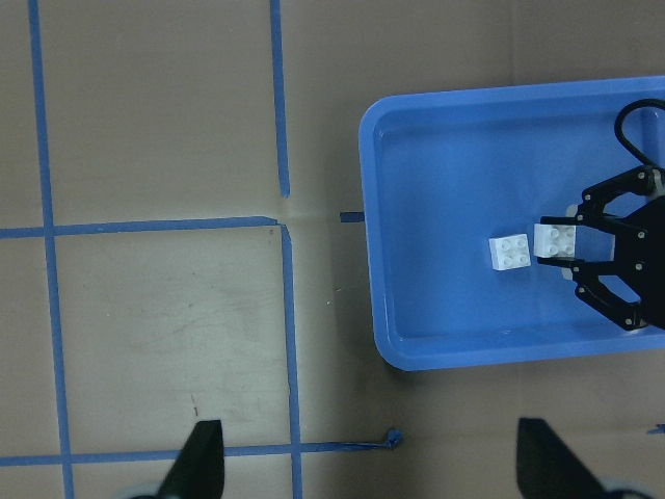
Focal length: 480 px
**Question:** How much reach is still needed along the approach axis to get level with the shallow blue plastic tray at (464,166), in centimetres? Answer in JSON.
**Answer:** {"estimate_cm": 35}

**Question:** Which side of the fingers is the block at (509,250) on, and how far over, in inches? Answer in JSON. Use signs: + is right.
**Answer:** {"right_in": 6}

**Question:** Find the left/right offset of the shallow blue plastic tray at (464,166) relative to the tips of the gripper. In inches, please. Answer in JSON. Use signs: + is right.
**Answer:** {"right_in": 5}

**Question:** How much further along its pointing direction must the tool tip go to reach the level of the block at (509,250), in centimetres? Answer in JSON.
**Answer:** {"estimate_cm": 32}

